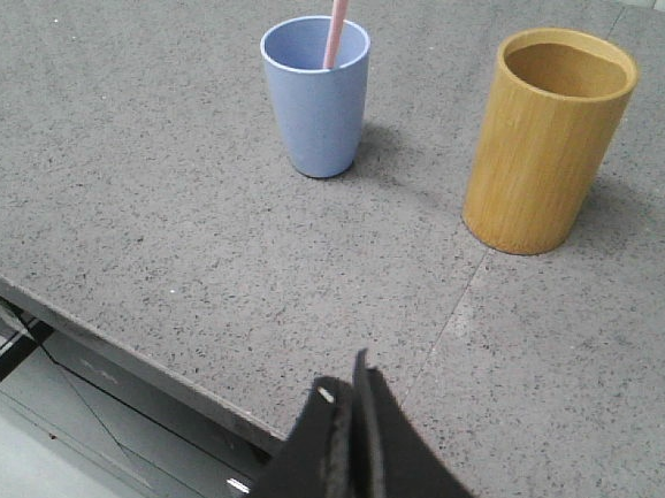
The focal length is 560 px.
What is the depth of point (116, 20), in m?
0.657
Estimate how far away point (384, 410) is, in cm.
9.6
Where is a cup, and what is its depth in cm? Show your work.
Position in the image: (318, 102)
Endpoints: (273, 105), (366, 86)
Size in pixels = √((366 - 273)² + (105 - 86)²) = 95 px
Real size ≈ 7.1 cm
Depth = focal length · real size / size in pixels = 560 · 7.1 / 95 = 41.9 cm
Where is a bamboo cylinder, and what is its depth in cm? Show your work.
Position in the image: (564, 83)
Endpoints: (485, 115), (598, 166)
Size in pixels = √((598 - 485)² + (166 - 115)²) = 124 px
Real size ≈ 7.8 cm
Depth = focal length · real size / size in pixels = 560 · 7.8 / 124 = 35.2 cm
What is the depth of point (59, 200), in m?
0.460
